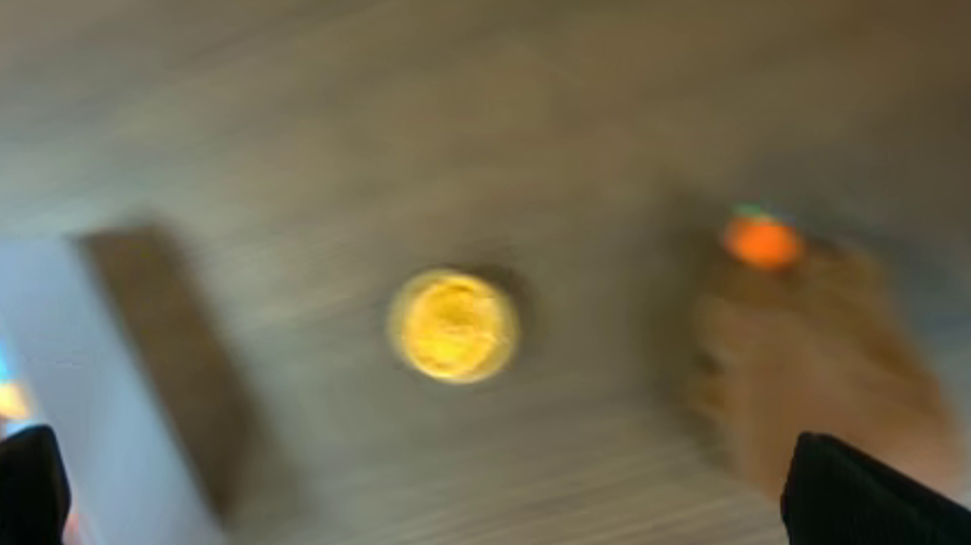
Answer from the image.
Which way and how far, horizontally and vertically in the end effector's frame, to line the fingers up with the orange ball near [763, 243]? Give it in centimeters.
13.9 cm to the right and 7.3 cm down
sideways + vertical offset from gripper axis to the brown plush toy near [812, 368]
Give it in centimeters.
14.3 cm to the right and 10.1 cm down
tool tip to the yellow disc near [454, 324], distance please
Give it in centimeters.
25.5 cm
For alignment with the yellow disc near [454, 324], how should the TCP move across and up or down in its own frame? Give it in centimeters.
1.0 cm to the right and 12.8 cm down
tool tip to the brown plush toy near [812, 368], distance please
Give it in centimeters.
23.1 cm
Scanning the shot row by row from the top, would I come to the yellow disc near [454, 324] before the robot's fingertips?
yes
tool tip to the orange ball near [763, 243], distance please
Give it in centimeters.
25.4 cm
